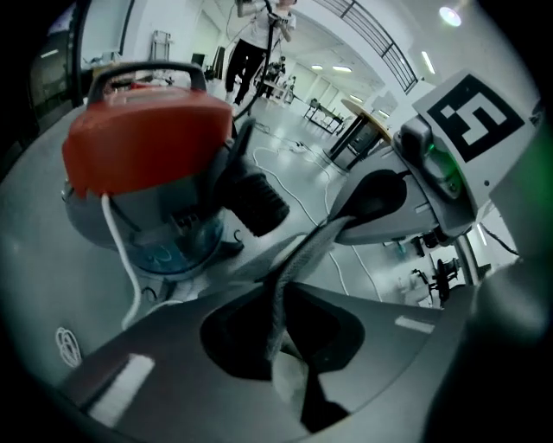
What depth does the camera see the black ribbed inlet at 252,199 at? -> 4.7in
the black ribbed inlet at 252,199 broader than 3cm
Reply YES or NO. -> YES
